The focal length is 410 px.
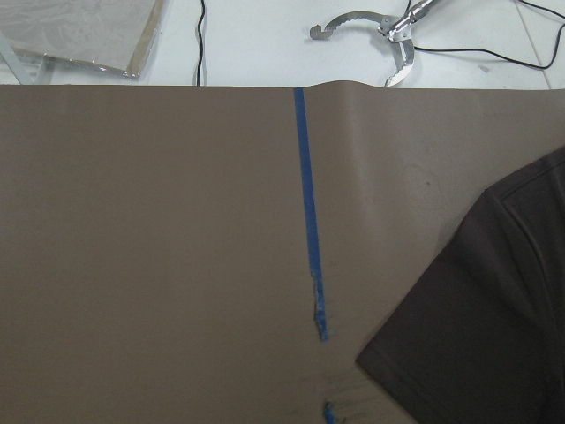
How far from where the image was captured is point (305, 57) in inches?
23.09

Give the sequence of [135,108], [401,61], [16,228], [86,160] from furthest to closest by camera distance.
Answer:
[401,61], [135,108], [86,160], [16,228]

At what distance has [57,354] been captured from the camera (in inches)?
12.31

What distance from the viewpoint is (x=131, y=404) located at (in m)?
0.30

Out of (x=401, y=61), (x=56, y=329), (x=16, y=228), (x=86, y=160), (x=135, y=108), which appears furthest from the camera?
(x=401, y=61)

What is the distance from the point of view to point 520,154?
0.43 metres

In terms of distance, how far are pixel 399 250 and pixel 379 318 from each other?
2.60 inches

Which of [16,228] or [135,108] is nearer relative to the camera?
[16,228]

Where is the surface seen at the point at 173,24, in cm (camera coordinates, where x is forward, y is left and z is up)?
(58.7, 15.7, 27.2)

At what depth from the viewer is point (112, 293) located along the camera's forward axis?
334mm

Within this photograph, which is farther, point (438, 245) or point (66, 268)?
point (438, 245)

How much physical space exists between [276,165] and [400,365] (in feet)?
0.68

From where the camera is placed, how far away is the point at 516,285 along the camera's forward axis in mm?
372

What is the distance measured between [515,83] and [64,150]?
60.9 cm

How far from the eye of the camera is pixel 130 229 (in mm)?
357

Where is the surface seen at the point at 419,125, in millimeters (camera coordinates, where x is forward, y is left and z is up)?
(431, -144, 93)

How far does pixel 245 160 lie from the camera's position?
0.40m

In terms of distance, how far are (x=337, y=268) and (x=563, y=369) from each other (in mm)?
207

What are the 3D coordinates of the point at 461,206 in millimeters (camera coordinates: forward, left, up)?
(399, -173, 8)

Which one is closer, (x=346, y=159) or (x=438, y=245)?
(x=438, y=245)

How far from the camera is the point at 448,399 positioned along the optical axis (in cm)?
32.8

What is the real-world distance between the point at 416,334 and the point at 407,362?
2.5 centimetres

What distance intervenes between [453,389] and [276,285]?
16.5 cm
